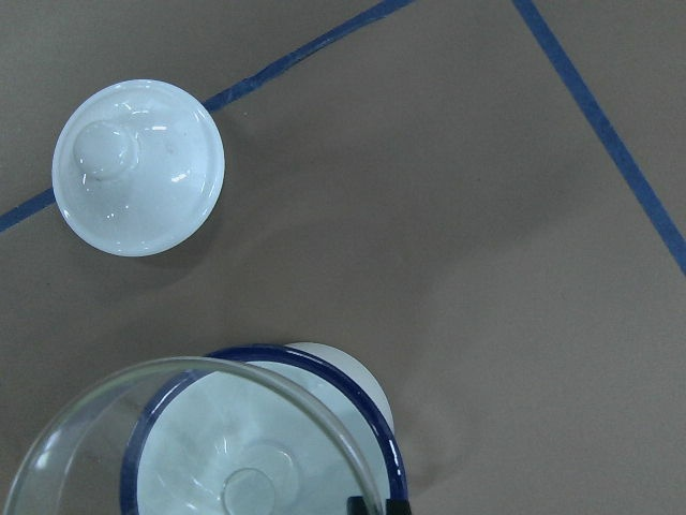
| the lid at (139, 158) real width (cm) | 9.5 |
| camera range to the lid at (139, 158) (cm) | 27.2 |
